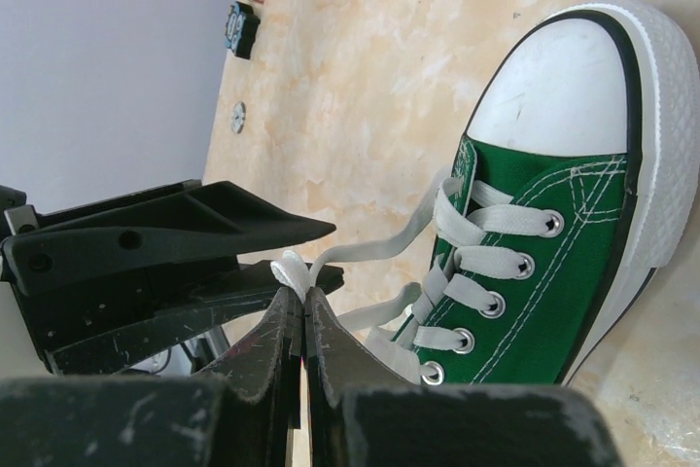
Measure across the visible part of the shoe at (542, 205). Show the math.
Physical size ≈ 9.0 cm
Endpoints: (465, 133), (638, 294)
Size in pixels = sqrt((638 - 465)^2 + (294 - 133)^2) = 236 px
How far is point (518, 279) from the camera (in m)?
0.148
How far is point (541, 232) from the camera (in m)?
0.142
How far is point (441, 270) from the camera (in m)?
0.170
